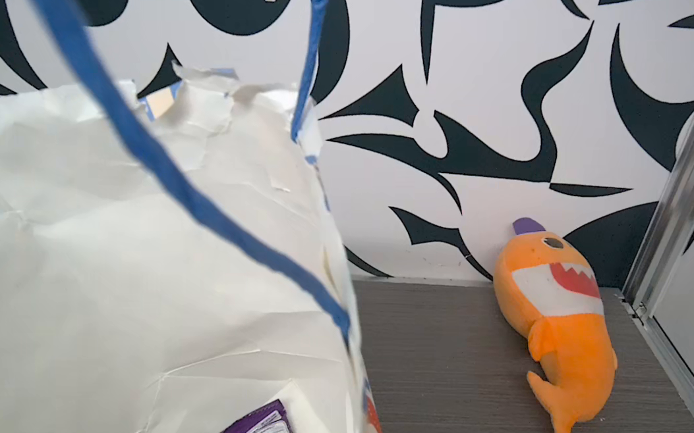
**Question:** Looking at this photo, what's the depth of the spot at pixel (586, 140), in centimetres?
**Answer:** Approx. 50.9 centimetres.

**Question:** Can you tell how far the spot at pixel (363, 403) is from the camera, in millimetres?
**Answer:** Approx. 91 millimetres.

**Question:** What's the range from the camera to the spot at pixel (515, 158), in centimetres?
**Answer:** Approx. 52.6 centimetres.

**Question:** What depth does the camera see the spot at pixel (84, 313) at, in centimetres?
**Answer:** Approx. 23.6 centimetres.

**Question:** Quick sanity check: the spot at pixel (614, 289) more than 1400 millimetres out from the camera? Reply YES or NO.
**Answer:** NO.

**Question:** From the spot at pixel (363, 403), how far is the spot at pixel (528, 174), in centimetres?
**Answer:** Approx. 50.1 centimetres.

